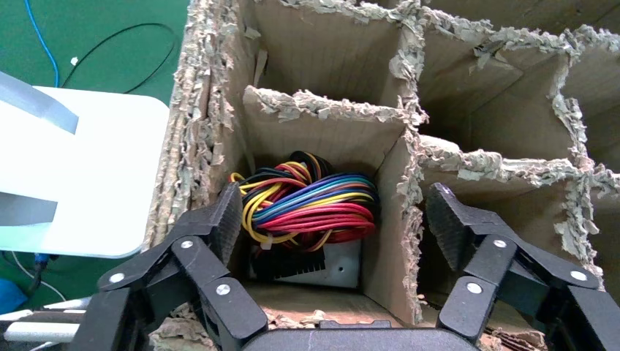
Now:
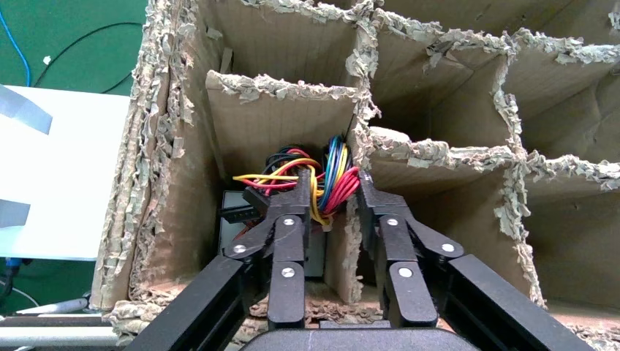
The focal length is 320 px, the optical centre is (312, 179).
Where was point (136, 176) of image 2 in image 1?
[178, 185]
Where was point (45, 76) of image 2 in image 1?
[72, 77]
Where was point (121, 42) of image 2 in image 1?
[145, 42]
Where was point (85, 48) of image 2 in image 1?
[110, 49]
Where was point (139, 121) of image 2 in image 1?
[181, 126]
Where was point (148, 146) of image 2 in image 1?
[190, 153]
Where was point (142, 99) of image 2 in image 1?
[184, 103]
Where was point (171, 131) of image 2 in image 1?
[211, 136]
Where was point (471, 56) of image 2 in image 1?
[523, 57]
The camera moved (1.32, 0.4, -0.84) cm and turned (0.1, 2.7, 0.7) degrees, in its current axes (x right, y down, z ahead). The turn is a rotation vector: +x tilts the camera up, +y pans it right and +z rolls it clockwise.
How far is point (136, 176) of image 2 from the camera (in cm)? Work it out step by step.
Same point in image 1: (178, 185)
Lens distortion: small
Without the rotation = (178, 185) rotated by (-0.1, -2.7, -0.7) degrees = (160, 187)
Parallax in x = 160 − 136 = 24 px
Pixels from centre = 160 − 312 = -152 px
Depth = (focal length × move right − pixels from centre × move ahead) / parallax = (320 × 1.32 − (-152) × (-0.84)) / 24 = (422.4 − 127.68) / 24 = 294.72 / 24 = 12.3 cm
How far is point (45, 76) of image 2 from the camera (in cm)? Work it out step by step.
Same point in image 1: (72, 77)
Lens distortion: small
Without the rotation = (72, 77) rotated by (-0.1, -2.7, -0.7) degrees = (46, 77)
Parallax in x = 46 − 45 = 1 px, too small to triangulate
Estimated depth ≈ 114.2 cm
